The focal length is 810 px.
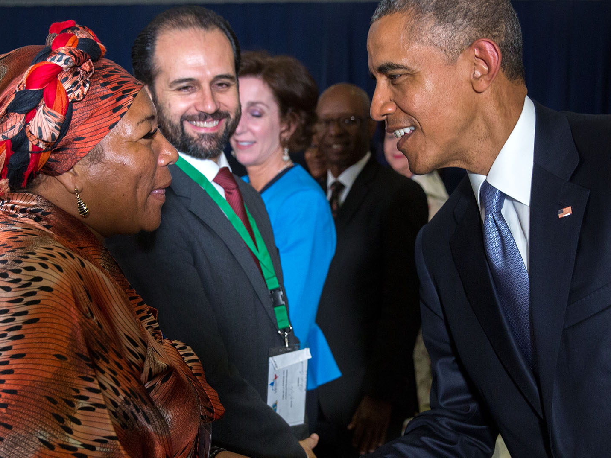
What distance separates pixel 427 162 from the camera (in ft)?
5.12

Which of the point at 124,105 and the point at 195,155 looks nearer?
the point at 124,105

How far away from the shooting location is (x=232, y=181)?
2254 millimetres

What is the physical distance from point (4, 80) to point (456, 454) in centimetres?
117

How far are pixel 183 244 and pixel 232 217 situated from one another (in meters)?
0.21

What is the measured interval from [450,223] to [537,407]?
403mm

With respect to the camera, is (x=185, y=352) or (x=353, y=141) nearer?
(x=185, y=352)

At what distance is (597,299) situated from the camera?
4.25 feet

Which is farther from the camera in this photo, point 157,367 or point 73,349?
point 157,367

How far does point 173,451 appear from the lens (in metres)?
1.31

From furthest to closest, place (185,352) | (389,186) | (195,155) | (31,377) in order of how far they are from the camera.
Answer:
(389,186), (195,155), (185,352), (31,377)

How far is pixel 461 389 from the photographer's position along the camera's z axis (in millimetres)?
1736

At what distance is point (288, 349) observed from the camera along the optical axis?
2096 millimetres

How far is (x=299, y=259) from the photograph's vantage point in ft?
8.78

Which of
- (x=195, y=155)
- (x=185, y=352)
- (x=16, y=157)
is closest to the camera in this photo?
(x=16, y=157)

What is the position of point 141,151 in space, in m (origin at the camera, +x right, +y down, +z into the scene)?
(-0.27, -0.13, 1.34)

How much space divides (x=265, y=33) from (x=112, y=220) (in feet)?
20.0

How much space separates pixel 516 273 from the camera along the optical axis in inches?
57.4

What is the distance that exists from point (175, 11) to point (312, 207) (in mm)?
903

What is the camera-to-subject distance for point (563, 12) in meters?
6.82

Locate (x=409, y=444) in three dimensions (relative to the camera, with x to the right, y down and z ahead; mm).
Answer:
(227, 471, 1767)

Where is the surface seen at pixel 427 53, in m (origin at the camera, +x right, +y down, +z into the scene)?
(0.22, -0.32, 1.50)

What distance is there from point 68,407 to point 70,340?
0.09 meters
